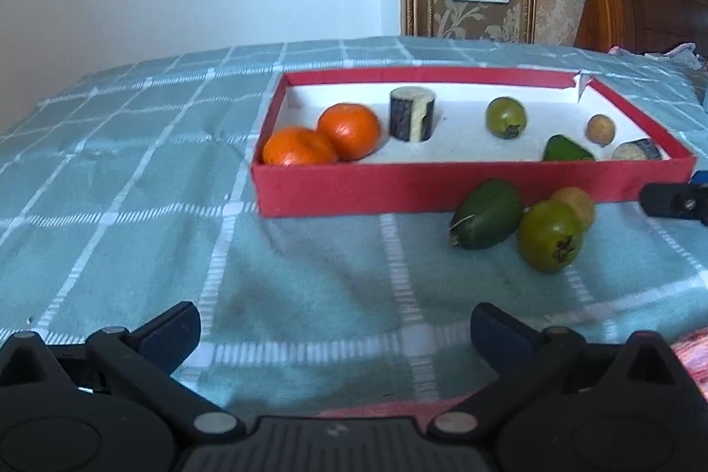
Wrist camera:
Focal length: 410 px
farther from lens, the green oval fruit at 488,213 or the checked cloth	the checked cloth
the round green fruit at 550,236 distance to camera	17.0 centimetres
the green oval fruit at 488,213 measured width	3.0 centimetres
